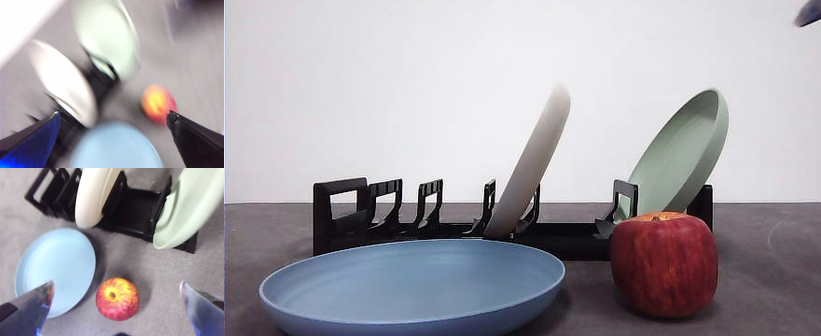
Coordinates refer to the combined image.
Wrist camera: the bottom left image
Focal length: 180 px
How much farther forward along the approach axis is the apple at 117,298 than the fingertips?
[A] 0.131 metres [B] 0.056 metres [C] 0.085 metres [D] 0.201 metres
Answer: A
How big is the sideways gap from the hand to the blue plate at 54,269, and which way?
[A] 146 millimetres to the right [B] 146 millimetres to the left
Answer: B
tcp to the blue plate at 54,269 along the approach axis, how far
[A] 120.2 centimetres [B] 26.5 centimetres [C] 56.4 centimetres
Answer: B
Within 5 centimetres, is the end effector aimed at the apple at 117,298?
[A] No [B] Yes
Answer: A
